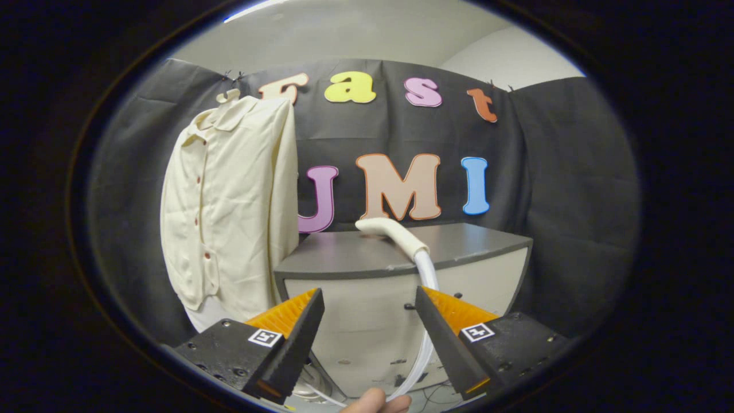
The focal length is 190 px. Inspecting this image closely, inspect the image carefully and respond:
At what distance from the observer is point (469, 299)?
31.3 centimetres

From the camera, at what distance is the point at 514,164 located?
758 mm

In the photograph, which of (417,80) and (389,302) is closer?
(389,302)

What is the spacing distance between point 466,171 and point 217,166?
89.8 centimetres

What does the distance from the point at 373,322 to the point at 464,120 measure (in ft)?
3.246

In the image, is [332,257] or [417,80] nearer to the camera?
[332,257]

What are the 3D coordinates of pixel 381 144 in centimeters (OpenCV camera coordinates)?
(3.9, -32.2, 71.0)

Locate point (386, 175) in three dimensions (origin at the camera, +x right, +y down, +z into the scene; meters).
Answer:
(0.058, -0.170, 0.717)

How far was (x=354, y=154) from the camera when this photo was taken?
0.704 metres

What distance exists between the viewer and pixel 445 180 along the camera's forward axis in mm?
755

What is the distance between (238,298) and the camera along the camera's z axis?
0.267 meters

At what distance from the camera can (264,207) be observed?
0.990 ft

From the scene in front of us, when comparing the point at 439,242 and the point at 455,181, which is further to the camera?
the point at 455,181

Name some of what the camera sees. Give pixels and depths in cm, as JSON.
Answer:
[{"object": "cabinet", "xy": [401, 258], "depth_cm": 31.4}]

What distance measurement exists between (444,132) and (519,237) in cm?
61.9

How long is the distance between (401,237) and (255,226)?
10.62 inches

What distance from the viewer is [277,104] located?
1.022 feet

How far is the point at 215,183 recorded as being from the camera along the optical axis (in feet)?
0.921
